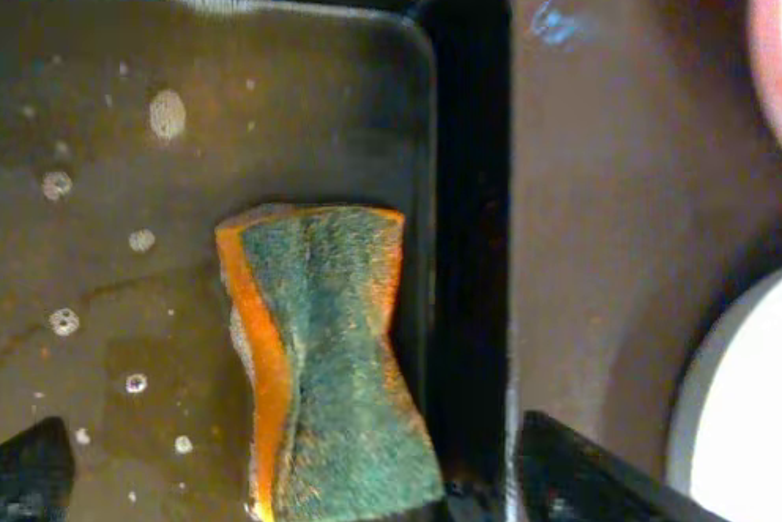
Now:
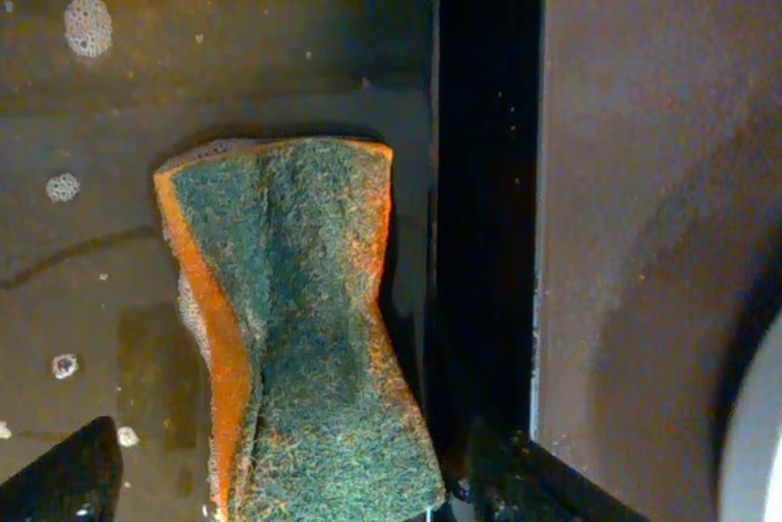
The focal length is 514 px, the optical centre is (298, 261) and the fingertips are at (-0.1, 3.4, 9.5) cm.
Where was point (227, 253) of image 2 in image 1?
[281, 291]
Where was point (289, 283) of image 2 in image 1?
[325, 315]
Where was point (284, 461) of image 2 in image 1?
[318, 456]
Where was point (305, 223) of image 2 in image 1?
[338, 270]
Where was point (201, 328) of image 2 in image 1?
[246, 352]
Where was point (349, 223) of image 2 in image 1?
[371, 270]
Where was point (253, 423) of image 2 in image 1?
[293, 426]
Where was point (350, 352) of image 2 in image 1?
[371, 370]
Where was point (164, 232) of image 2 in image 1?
[222, 275]
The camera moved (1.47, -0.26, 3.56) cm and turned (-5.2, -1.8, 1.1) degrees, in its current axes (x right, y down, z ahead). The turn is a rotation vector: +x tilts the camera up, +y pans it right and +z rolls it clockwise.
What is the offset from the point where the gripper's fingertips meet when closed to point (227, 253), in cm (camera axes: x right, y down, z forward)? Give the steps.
Same point in image 1: (281, 291)
Lens distortion: small
With the camera's turn undone = (281, 291) rotated by (5.2, 1.8, -1.1) degrees = (297, 244)
Shift in x = 297 − 227 = 70 px
Pixels from centre = 297 − 298 = -1 px
Depth = (focal length × move right − pixels from centre × move ahead) ÷ shift = (514 × 1.47 − (-1) × 3.56) ÷ 70 = (755.58 − (-3.56)) ÷ 70 = 759.14 ÷ 70 = 10.8 cm
Right of the camera = (x − centre x) × depth ÷ focal length = (227 − 298) × 10.8 ÷ 514 = -1.5 cm
Down from the camera = (y − centre y) × depth ÷ focal length = (253 − 261) × 10.8 ÷ 514 = -0.2 cm
Offset = (right, down, depth) − fingertips = (-1.5, -0.2, 10.8) − (-0.1, 3.4, 9.5) = (-1.4, -3.6, 1.3) cm
Would closing now pinch that exact spot? no
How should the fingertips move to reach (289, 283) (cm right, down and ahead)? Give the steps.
Same point in image 1: (325, 315)
Lens distortion: small
With the camera's turn undone = (325, 315) rotated by (5.2, 1.8, -1.1) degrees = (342, 268)
Shift in x = 342 − 289 = 53 px
Pixels from centre = 342 − 298 = 44 px
Depth = (focal length × move right − pixels from centre × move ahead) ÷ shift = (514 × 1.47 − 44 × 3.56) ÷ 53 = (755.58 − 156.64) ÷ 53 = 598.94 ÷ 53 = 11.3 cm
Right of the camera = (x − centre x) × depth ÷ focal length = (289 − 298) × 11.3 ÷ 514 = -0.2 cm
Down from the camera = (y − centre y) × depth ÷ focal length = (283 − 261) × 11.3 ÷ 514 = 0.5 cm
Offset = (right, down, depth) − fingertips = (-0.2, 0.5, 11.3) − (-0.1, 3.4, 9.5) = (-0.1, -2.9, 1.8) cm
Would closing now pinch that exact spot? no
